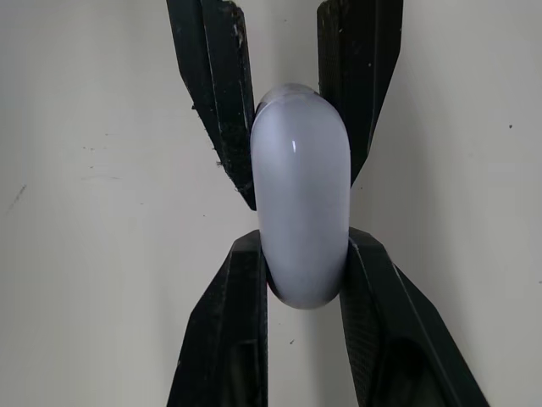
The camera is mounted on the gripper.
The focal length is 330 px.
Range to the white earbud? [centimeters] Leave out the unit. 6.6
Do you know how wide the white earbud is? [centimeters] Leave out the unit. 2.0
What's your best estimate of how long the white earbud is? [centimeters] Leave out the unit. 5.1
